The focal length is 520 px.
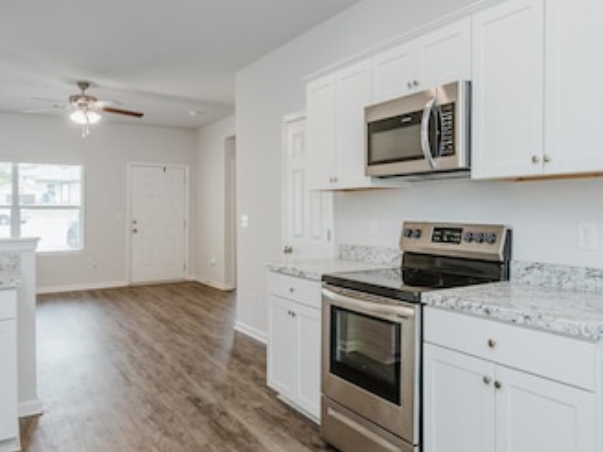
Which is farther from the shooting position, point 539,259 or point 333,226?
point 333,226

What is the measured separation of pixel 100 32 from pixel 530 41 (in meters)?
3.92

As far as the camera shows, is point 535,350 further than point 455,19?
No

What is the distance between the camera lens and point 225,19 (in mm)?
4353

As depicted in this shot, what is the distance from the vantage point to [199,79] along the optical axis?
6291mm

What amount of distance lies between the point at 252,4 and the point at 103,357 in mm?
3248

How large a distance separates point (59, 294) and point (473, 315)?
7.99 meters

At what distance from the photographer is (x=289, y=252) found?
478cm

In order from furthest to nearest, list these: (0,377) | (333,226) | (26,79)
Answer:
1. (26,79)
2. (333,226)
3. (0,377)

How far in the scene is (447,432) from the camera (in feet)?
6.73

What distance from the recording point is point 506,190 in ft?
8.26

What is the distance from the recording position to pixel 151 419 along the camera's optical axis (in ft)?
11.2

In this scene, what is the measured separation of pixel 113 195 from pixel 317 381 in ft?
23.5

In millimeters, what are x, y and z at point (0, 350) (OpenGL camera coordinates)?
(-1547, -662, -3020)

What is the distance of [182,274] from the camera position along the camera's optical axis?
9.89 meters

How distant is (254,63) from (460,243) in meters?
3.53

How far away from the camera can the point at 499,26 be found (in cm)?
219

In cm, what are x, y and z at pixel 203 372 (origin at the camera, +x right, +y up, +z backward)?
(-76, -119, -437)

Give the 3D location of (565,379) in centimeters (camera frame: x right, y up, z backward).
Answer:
(85, -50, -157)

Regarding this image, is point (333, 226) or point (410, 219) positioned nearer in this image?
point (410, 219)

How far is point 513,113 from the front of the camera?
2.13 m

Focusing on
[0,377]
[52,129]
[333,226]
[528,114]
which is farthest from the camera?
[52,129]

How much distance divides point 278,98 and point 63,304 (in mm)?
4729
